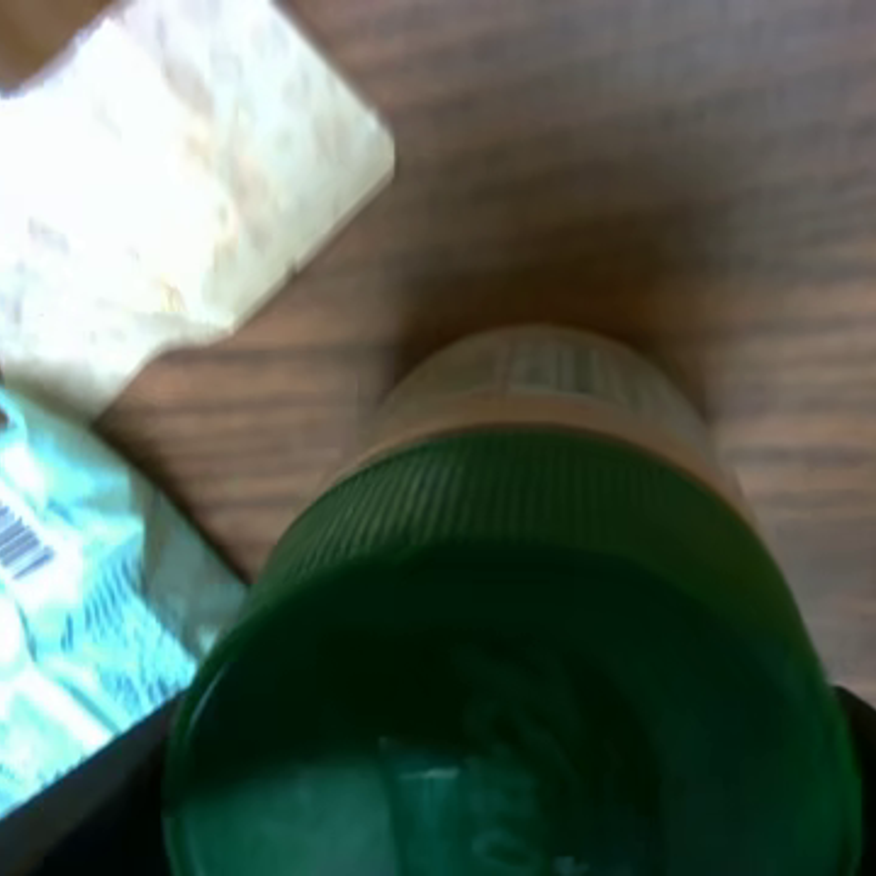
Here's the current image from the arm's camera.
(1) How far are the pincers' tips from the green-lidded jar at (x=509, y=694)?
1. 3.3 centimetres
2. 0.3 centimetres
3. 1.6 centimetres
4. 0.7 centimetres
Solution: 1. 3.3 centimetres
